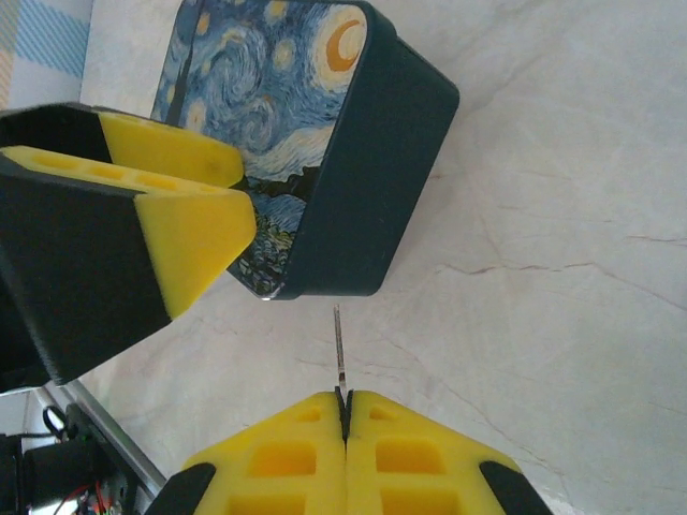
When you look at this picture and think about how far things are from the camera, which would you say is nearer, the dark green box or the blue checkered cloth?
The dark green box.
